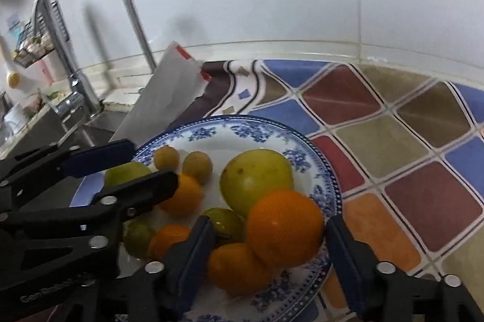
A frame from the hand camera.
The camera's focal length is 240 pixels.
**Can you estimate how far the orange at (284, 224) is from the patterned counter cloth at (459, 179)? A rough figure will do. Reply in plain English.**
Approximately 7 inches.

**check: width of the orange at (284, 224) < 3 inches? (Y/N)**
Y.

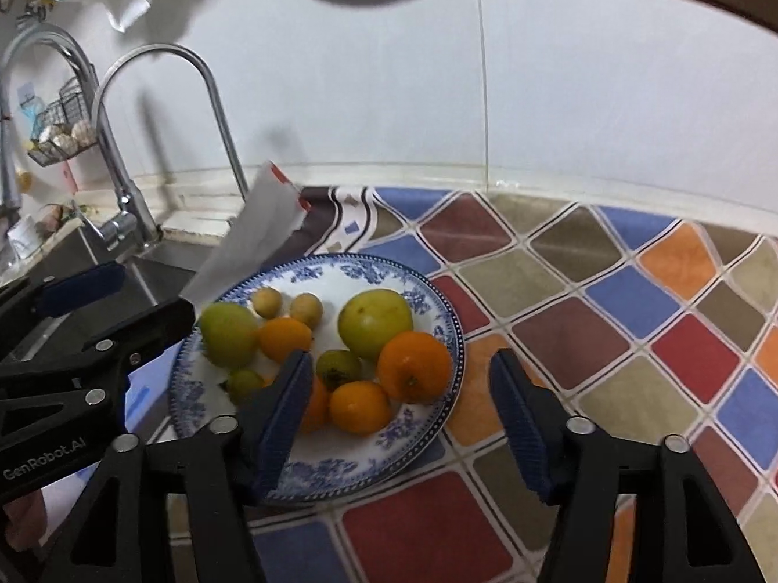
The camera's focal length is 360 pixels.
**Can you estimate how far the patterned counter cloth at (539, 284) is from the orange at (413, 365)? A rough figure will do. Reply in plain English.**
Approximately 6 inches.

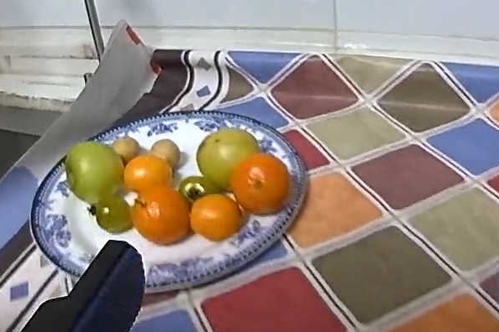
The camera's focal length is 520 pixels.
**Can you estimate how far the blue-and-white plate at (64, 228) is from the orange at (260, 179)? A rough figure will do. Reply in plain English.**
Approximately 6 inches.

